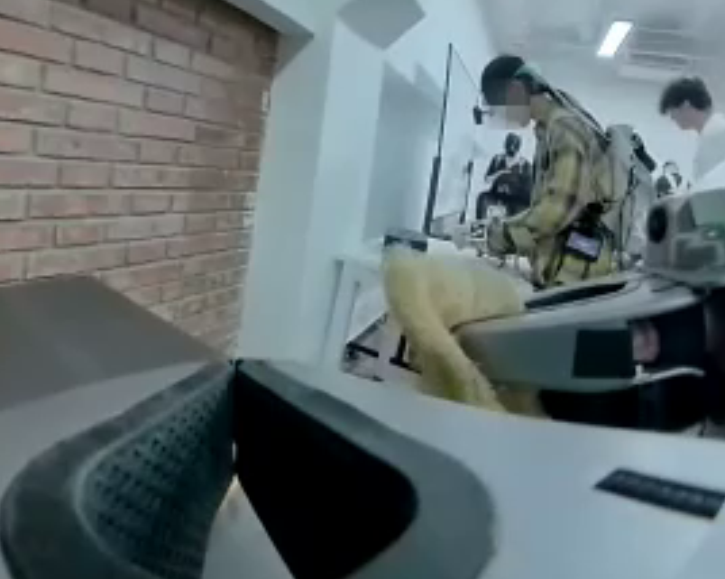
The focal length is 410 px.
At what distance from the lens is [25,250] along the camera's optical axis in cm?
57.6

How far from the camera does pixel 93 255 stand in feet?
2.376

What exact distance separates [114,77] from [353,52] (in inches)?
31.08

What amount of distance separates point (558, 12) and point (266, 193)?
4285 mm

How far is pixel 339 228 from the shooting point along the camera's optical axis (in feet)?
4.437

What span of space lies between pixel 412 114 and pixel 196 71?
143.0 cm

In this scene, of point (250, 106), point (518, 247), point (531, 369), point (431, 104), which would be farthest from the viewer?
point (431, 104)

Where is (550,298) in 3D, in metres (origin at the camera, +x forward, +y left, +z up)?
(0.232, -0.102, -0.008)

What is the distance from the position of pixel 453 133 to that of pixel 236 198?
1.527 meters

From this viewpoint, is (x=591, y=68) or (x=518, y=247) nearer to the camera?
(x=518, y=247)

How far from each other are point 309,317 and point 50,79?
3.345ft

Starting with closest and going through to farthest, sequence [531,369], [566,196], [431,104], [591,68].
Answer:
[531,369] < [566,196] < [431,104] < [591,68]

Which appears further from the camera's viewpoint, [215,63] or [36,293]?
[215,63]

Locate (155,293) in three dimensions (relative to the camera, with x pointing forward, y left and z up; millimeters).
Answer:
(934, 498, -31)

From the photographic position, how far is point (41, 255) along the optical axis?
2.005ft

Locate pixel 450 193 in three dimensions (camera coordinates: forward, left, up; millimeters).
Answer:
(2449, -532, 544)

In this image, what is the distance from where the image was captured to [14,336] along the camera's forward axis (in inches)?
17.60

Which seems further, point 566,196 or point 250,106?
point 566,196

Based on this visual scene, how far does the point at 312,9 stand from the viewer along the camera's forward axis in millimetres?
980

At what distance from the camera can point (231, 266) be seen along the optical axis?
47.08 inches

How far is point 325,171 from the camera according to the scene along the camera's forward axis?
3.878 feet

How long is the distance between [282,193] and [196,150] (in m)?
0.328

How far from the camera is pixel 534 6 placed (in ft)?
11.898
